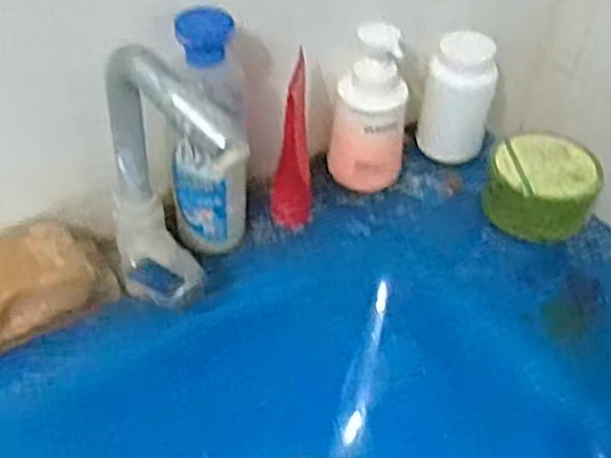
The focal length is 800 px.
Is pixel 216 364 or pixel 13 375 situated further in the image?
pixel 216 364

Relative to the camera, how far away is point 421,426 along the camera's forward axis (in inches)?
26.39

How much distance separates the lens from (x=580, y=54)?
2.696 ft

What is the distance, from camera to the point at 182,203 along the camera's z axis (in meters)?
0.663

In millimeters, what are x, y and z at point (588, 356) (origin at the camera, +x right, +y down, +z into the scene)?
(228, 102, 650)

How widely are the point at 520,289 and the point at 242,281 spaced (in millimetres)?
241

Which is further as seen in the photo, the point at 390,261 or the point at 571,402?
the point at 390,261

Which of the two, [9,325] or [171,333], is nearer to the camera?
[9,325]

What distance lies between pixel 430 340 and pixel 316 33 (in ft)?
0.998

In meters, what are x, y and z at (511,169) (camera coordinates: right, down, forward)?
(0.183, -0.053, 0.715)

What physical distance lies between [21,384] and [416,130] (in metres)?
0.436

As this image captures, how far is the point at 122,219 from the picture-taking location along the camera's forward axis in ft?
2.003

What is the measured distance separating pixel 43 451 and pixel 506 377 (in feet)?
1.226

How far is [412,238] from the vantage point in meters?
0.724

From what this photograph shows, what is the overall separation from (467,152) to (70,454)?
1.466ft

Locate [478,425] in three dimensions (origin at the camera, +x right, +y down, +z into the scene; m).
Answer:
(0.142, 0.161, 0.659)

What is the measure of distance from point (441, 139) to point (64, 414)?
16.57 inches

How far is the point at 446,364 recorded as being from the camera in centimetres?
68.0

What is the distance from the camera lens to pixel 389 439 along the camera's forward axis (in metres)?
0.673

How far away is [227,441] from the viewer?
67.9 cm

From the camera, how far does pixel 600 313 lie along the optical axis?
2.190ft

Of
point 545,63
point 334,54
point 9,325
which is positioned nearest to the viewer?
point 9,325

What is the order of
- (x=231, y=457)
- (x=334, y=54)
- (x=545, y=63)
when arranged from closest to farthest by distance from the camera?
1. (x=231, y=457)
2. (x=334, y=54)
3. (x=545, y=63)
